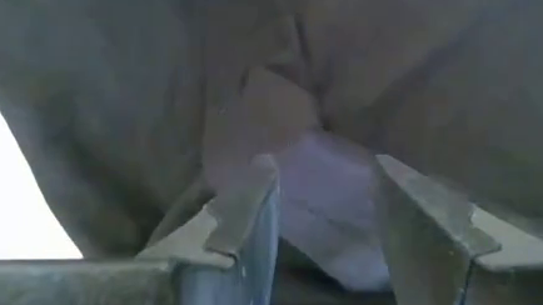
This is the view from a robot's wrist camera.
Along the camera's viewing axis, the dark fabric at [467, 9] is 24.2 cm out.
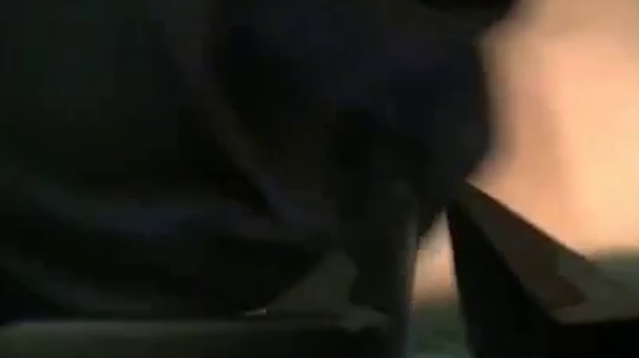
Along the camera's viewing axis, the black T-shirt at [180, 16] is 19.1 cm out.
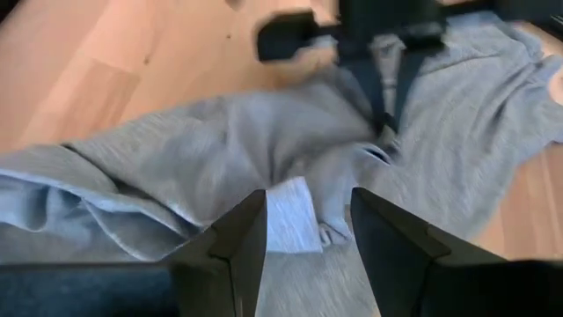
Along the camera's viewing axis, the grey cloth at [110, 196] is 16.1 cm out.
